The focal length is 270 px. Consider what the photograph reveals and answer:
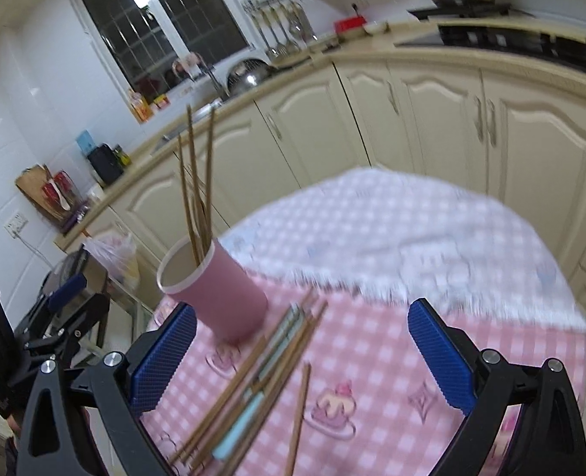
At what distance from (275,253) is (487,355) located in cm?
32.2

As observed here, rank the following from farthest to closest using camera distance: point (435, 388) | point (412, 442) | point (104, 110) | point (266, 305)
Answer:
point (104, 110) → point (266, 305) → point (435, 388) → point (412, 442)

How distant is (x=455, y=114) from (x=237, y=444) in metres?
0.91

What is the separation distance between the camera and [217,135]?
1102mm

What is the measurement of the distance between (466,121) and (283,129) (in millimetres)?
828

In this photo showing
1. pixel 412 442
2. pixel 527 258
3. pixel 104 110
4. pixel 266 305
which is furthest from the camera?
pixel 104 110

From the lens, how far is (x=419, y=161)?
990 millimetres

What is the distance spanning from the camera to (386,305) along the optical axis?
0.25 meters

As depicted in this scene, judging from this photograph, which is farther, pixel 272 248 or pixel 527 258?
pixel 272 248

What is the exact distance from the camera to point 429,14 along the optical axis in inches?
21.69

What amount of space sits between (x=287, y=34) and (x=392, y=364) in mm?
1862

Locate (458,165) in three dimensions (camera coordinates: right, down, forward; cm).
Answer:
(57.2, -24.7, 76.8)

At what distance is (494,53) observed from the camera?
1.273 feet

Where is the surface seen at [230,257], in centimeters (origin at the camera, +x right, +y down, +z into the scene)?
(-6.7, 2.1, 27.9)

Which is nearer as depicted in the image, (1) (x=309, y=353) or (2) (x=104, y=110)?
(1) (x=309, y=353)

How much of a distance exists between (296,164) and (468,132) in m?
0.86

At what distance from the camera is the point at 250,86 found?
3.758ft

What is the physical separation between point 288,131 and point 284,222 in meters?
0.93

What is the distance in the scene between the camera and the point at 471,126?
23.69 inches

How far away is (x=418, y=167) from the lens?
102.5 cm

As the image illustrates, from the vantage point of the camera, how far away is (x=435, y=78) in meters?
0.61

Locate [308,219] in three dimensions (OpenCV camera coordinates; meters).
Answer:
(0.023, -0.027, 0.392)

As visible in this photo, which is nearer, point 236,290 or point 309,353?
point 309,353
